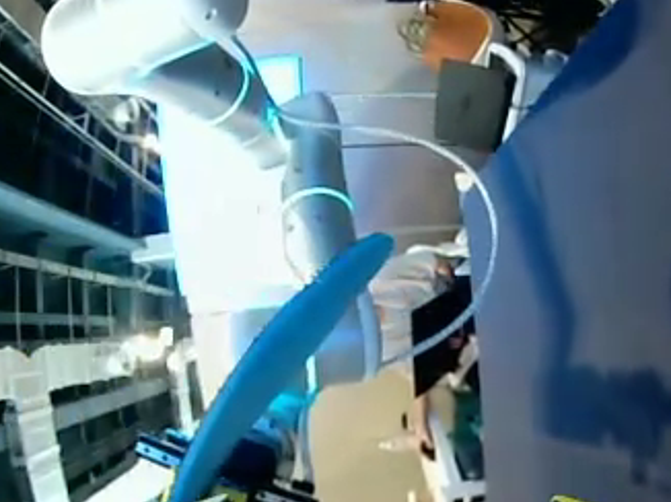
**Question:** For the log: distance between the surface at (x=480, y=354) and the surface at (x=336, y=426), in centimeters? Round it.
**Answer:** ~160 centimeters

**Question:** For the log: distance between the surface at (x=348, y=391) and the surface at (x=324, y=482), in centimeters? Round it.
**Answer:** ~59 centimeters

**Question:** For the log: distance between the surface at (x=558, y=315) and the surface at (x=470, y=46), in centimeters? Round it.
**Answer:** ~140 centimeters

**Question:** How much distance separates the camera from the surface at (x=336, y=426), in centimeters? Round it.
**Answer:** ~227 centimeters

